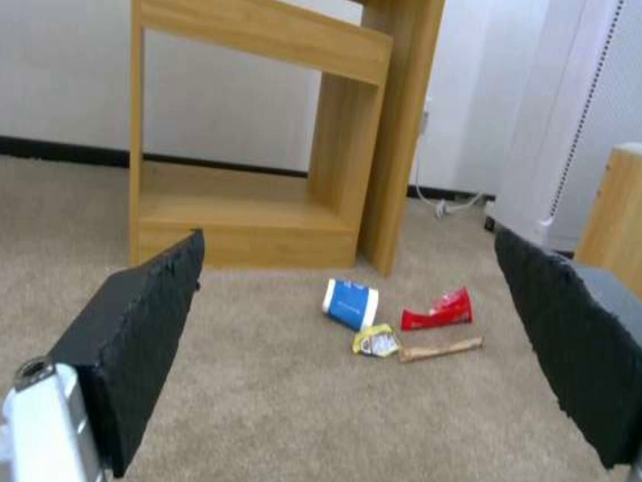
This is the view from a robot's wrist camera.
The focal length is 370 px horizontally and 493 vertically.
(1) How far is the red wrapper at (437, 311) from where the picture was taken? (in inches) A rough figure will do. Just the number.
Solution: 38
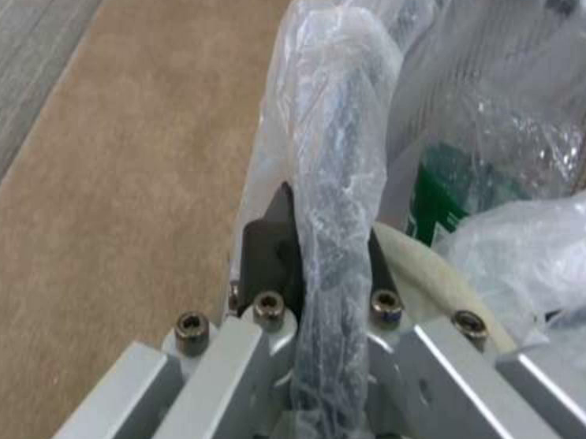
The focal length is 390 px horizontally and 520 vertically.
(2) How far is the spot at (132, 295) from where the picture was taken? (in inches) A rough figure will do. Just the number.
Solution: 19
